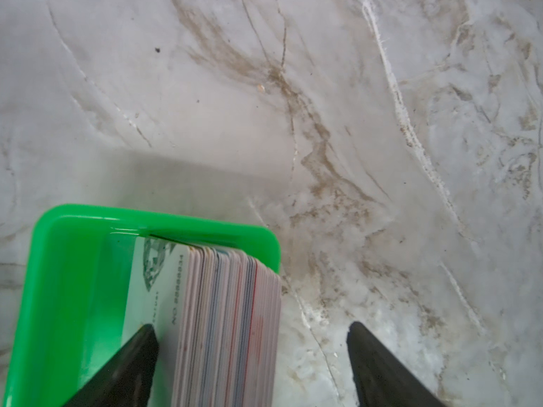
the spot at (117, 263)-to-spot at (502, 278) depth gap:
9.6cm
the spot at (291, 141)-to-spot at (391, 31) depth gap:
3.4cm
the spot at (9, 236)-the spot at (198, 62) closer to camera:
the spot at (9, 236)
camera-to-spot at (236, 208) distance:
14.6cm
dist the spot at (291, 141) to the spot at (236, 208):
5.6cm
